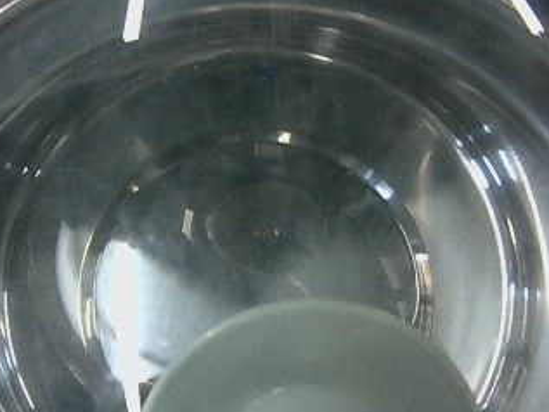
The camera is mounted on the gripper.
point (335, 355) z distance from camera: 0.157 metres.
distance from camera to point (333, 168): 0.267 metres.
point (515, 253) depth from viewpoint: 0.262 metres.
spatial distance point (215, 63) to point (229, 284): 0.076 metres.
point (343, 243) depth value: 0.277 metres.
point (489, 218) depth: 0.261 metres.
